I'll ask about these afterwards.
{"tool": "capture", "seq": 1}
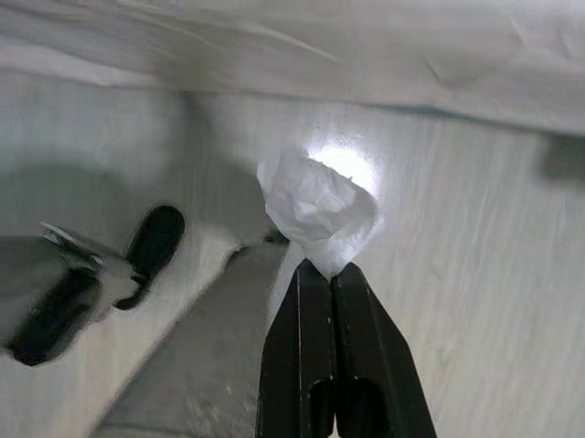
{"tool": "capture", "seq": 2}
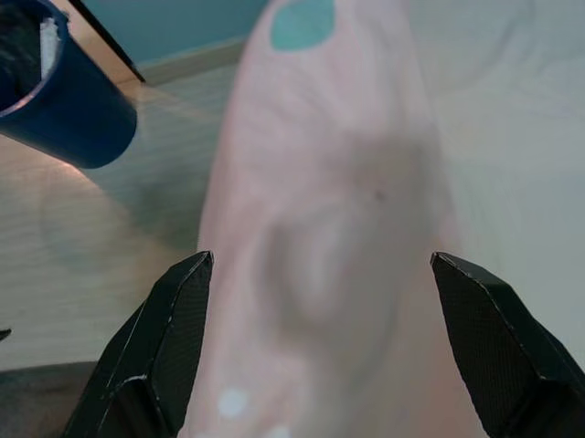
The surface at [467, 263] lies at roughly 9.9 centimetres from the camera.
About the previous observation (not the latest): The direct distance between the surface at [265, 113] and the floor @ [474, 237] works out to 42.3 centimetres.
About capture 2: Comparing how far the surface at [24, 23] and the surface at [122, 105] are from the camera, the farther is the surface at [122, 105].
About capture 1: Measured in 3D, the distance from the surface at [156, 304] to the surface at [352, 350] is 64.4 centimetres.
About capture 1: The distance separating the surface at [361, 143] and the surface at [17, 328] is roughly 51.5 centimetres.
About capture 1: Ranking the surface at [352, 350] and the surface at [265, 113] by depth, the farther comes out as the surface at [265, 113].
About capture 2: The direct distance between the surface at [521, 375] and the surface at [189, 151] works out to 94.5 centimetres.
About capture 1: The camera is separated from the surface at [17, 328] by 30.9 centimetres.
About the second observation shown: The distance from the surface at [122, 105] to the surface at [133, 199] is 23.5 centimetres.
